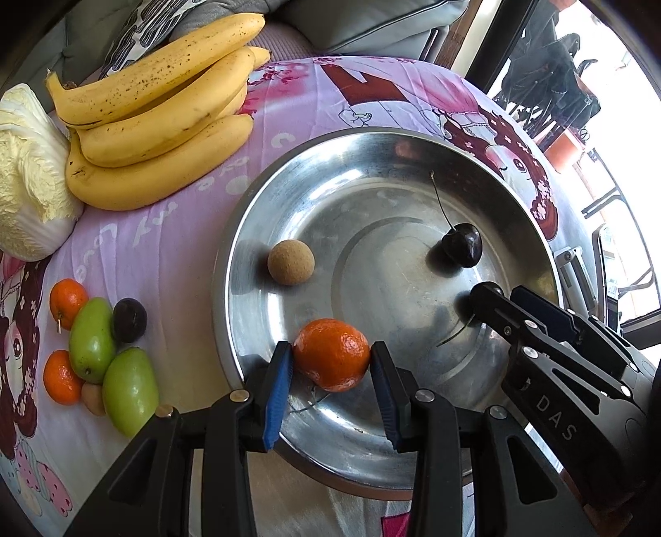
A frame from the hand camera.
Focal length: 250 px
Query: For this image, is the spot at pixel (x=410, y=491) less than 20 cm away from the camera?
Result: Yes.
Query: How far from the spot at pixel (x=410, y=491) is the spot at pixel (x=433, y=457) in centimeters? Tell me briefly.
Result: Straight line: 7.3 cm.
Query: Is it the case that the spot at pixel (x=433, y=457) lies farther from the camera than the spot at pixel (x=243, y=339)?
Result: No.
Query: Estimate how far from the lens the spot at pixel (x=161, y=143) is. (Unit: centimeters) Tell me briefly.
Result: 12.7 cm or so.
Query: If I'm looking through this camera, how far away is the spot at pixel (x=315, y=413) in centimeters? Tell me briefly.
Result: 12.3 cm, roughly.
